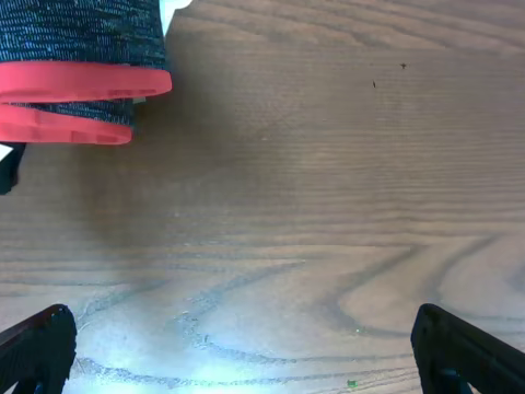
Estimate the distance from the fingertips to the waistband at [49, 81]. [inches] Digits only. 4.7
